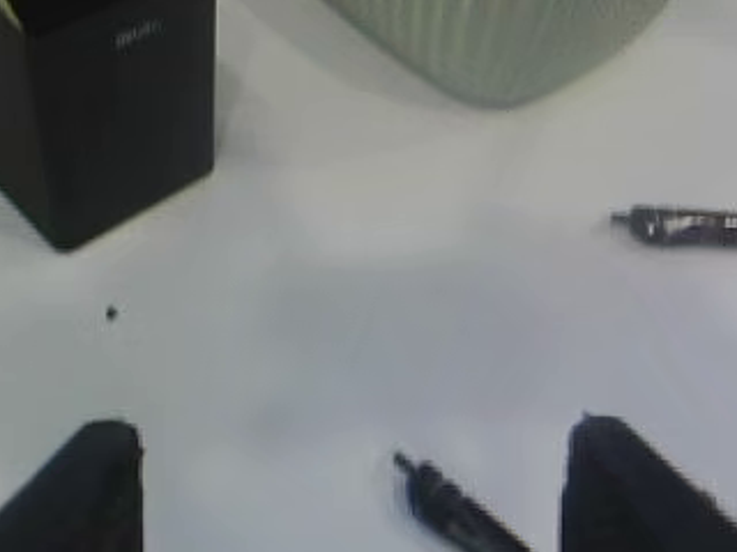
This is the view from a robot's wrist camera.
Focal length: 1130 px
The fingertips would come level with the pen holder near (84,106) after a forward move of 26.8cm.
From the hand's current position, the pen holder is to the left.
